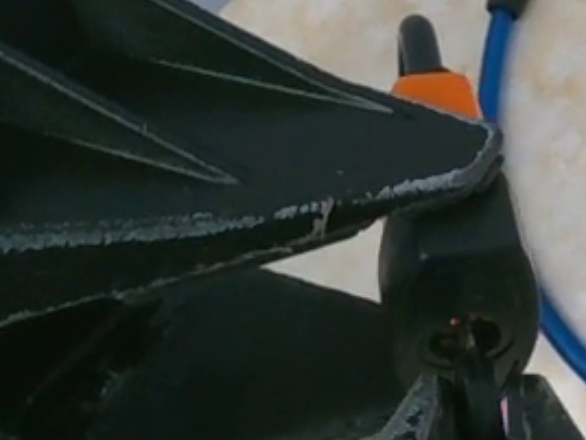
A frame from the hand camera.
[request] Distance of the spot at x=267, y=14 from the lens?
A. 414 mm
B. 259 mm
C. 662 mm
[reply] C.
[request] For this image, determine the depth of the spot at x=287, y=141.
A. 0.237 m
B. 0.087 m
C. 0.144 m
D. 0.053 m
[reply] C.
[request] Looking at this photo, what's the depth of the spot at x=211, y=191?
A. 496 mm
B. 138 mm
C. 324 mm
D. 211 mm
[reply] B.
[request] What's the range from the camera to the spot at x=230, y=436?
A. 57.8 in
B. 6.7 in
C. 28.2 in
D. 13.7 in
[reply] B.
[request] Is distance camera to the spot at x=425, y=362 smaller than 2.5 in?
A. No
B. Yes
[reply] A.
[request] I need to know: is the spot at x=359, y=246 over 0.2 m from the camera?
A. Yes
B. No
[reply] A.
